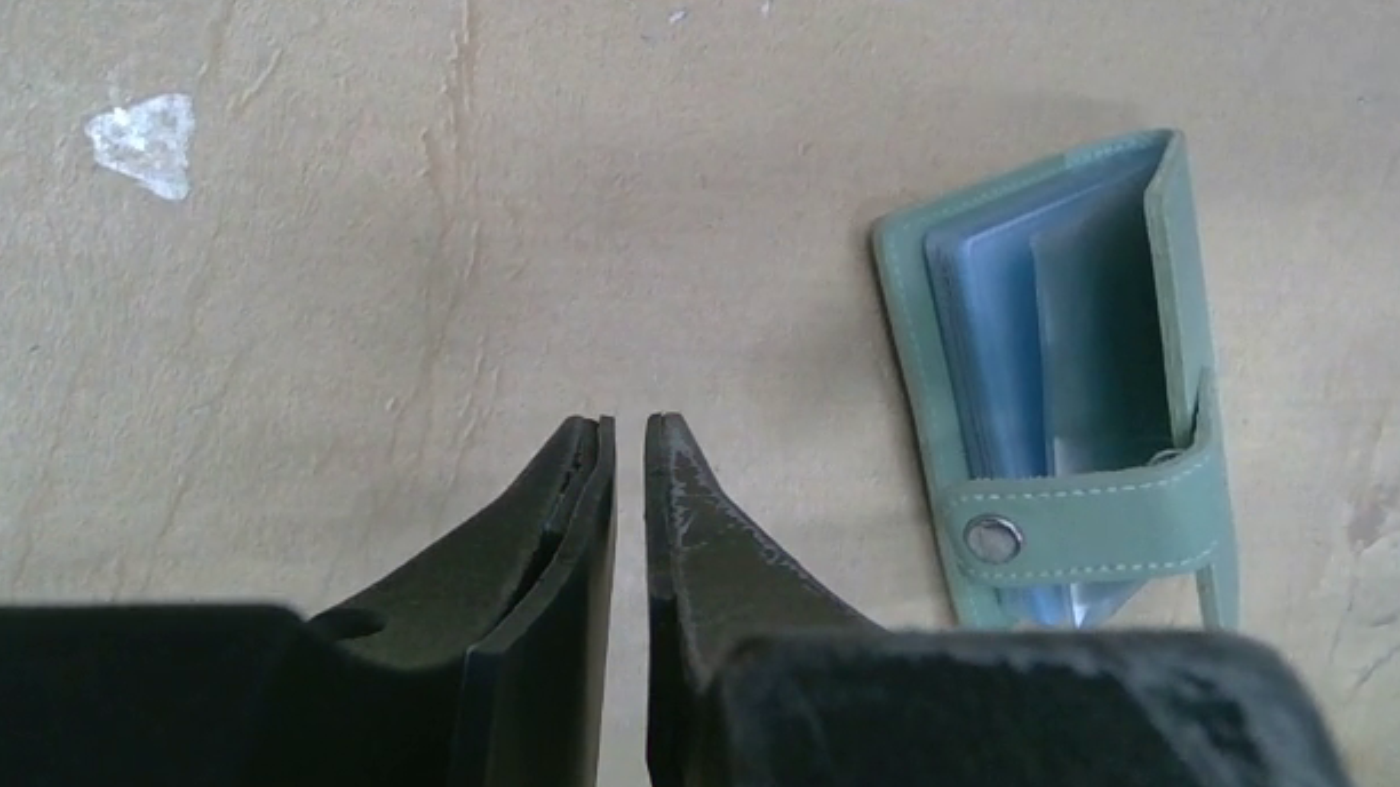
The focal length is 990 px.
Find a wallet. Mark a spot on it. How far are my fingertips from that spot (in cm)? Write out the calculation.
Where the fingertips would meet: at (628, 439), depth ≈ 14.8 cm
Wallet: at (1039, 268), depth ≈ 20.4 cm
Ahead = object depth - fingertip depth = 20.4 - 14.8 = 5.6 cm
Right of the fingertips ≈ 8.2 cm
Down from the fingertips ≈ -2.6 cm
Distance = √(ahead² + right² + down²) = √(5.6² + 8.2² + (-2.6)²) = 10.3 cm
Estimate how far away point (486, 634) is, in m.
0.069
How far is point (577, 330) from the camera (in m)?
0.192
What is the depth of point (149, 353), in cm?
16.5
